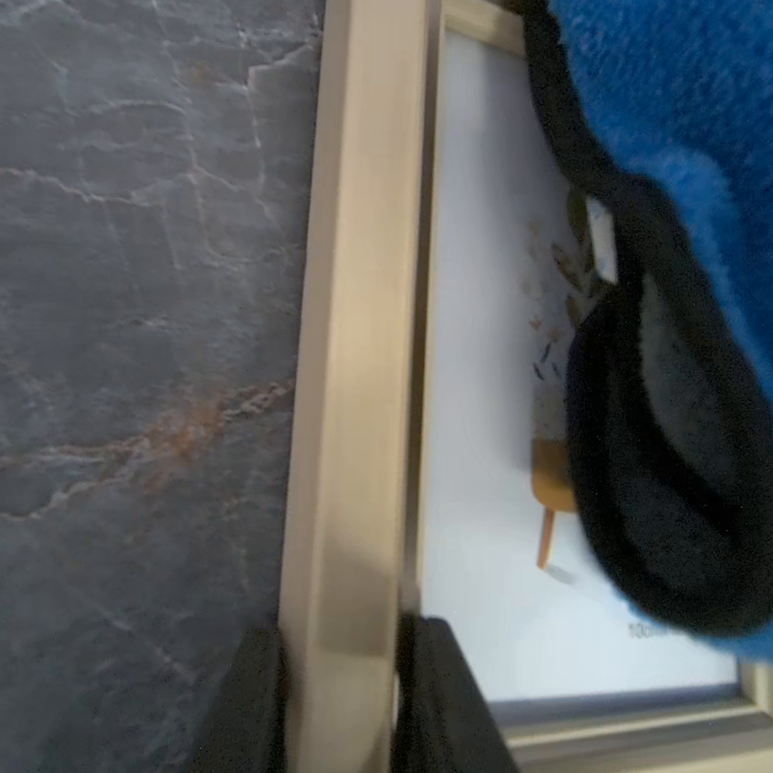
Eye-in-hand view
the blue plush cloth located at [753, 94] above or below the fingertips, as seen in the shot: above
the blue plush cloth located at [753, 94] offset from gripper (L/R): right by 7 centimetres
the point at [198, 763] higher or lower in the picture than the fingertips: lower
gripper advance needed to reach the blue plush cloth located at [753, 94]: 3 centimetres
